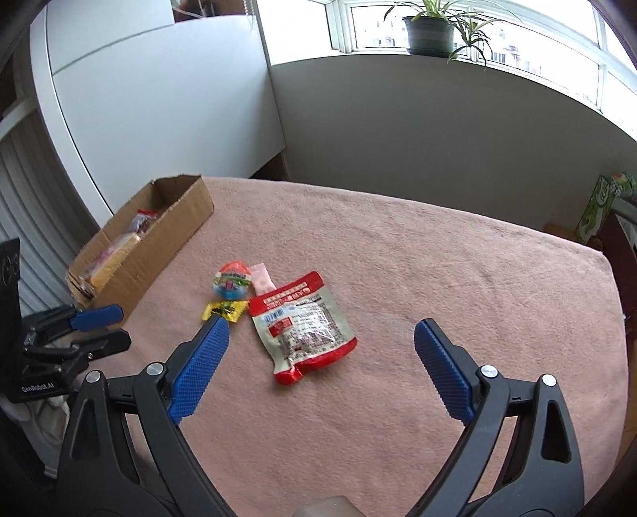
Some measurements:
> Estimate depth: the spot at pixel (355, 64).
about 52.7 cm
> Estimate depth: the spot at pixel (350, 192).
about 34.1 cm
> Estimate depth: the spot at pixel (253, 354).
about 19.4 cm
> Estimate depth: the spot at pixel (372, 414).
about 14.7 cm
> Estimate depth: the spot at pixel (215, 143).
about 55.7 cm
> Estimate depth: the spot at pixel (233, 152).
about 62.3 cm
